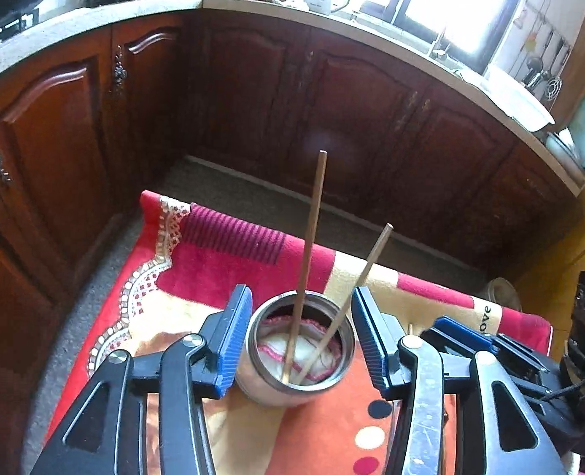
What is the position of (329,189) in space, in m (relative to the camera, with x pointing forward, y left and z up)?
(1.081, -0.156, 0.203)

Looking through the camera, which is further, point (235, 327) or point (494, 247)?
point (494, 247)

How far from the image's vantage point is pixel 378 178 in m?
0.967

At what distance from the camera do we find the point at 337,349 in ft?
0.648

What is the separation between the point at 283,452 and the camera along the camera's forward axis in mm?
217

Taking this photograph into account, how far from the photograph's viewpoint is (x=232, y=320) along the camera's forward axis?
95 mm

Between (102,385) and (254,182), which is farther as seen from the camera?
(254,182)

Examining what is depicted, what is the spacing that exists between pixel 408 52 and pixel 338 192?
64.2 centimetres

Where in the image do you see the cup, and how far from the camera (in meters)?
[262, 390], 0.194 meters

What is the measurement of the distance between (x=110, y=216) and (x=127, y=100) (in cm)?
38.5

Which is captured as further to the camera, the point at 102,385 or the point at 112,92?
the point at 112,92

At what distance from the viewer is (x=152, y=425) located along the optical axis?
19.9cm

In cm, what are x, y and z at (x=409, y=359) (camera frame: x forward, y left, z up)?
(7.3, -3.9, -4.1)

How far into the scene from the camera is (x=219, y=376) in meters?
0.071

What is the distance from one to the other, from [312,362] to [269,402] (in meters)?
0.091

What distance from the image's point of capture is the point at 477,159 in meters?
0.761

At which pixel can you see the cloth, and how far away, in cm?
(203, 267), 31.9 cm

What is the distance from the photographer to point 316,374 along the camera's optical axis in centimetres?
18.5

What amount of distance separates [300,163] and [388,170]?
35.2 cm
